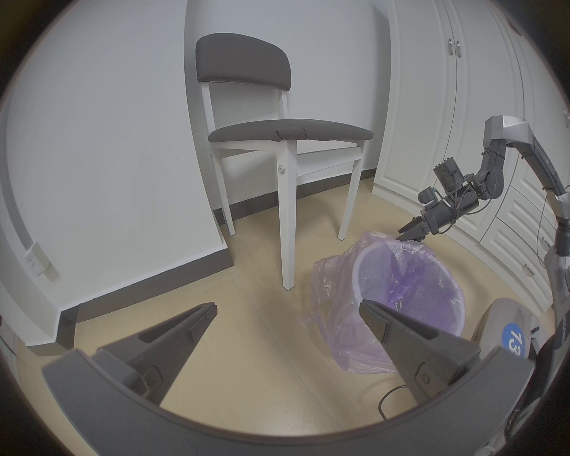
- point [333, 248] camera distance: 61.0 cm.
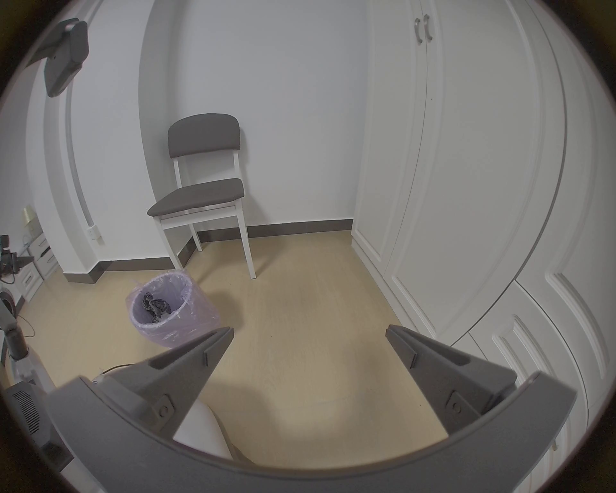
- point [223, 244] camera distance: 106.9 cm.
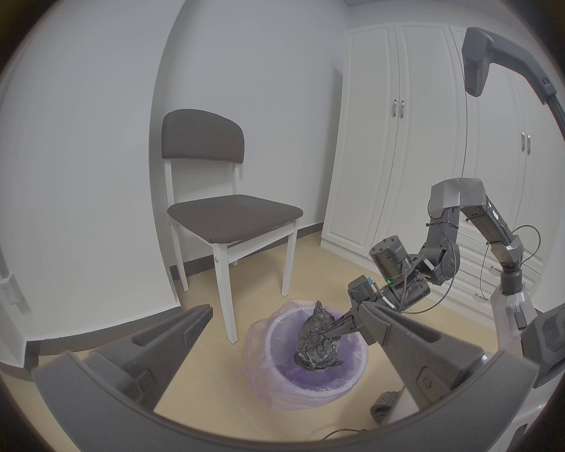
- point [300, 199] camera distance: 125.5 cm.
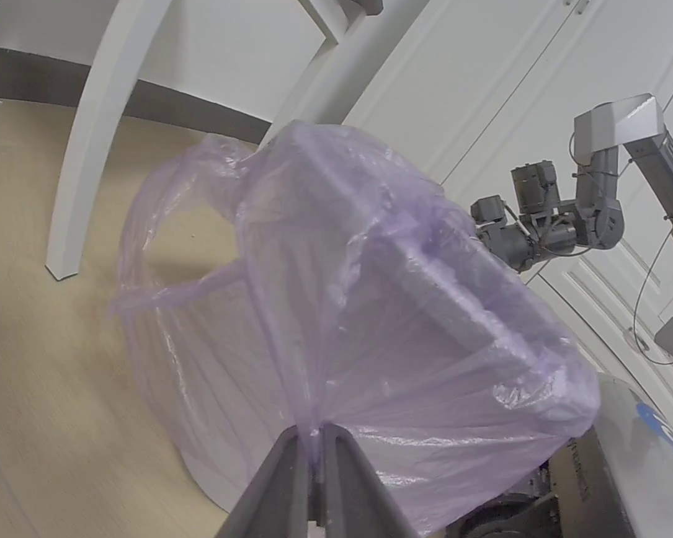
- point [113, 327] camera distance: 25.6 cm.
